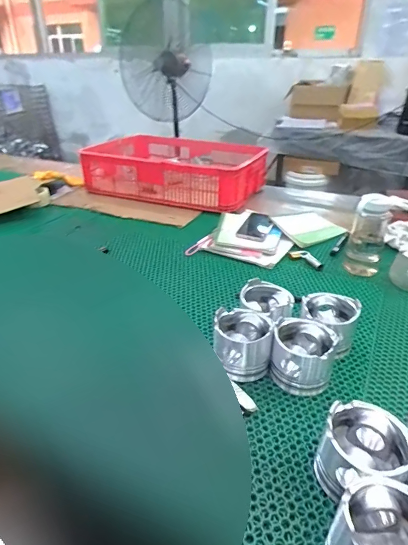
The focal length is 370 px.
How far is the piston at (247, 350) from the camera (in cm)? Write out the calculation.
Opposite edges: (243, 308), (243, 382)
True span ≈ 11.9 cm
Apparent span = 382 - 308 = 74 px
Depth = focal length · true span / apparent span = 370 · 11.9 / 74 = 59.5 cm
